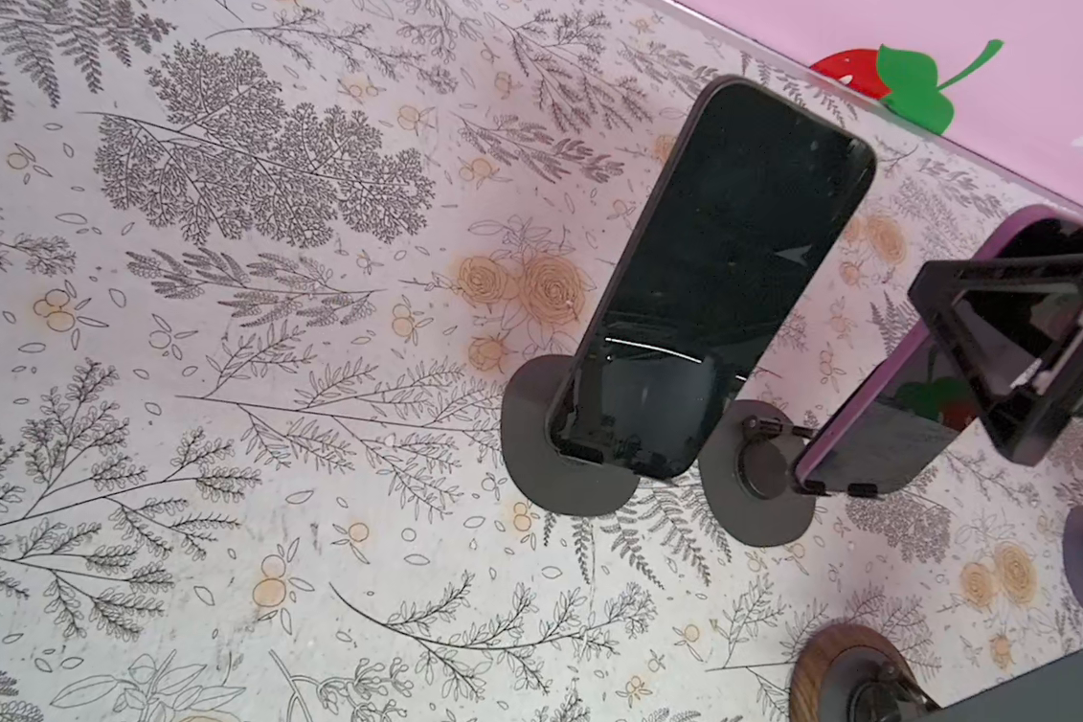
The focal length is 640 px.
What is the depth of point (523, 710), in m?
0.296
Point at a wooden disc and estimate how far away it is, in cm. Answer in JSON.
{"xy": [847, 634], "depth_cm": 36.8}
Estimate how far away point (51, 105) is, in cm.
29.3
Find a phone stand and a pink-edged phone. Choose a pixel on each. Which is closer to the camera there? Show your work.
Phone stand: at (573, 486), depth ~ 33.5 cm
Pink-edged phone: at (911, 407), depth ~ 29.0 cm
Comparison: 29.0 < 33.5
Closer: pink-edged phone
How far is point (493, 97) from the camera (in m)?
0.389
